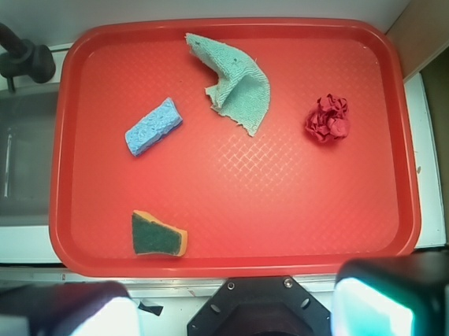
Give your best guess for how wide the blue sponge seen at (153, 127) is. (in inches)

1.1 inches

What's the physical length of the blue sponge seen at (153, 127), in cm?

6.5 centimetres

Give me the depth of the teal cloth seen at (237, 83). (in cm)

27.6 centimetres

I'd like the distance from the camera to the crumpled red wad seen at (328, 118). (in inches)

10.6 inches

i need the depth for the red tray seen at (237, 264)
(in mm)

269 millimetres

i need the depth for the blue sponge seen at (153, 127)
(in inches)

10.8 inches

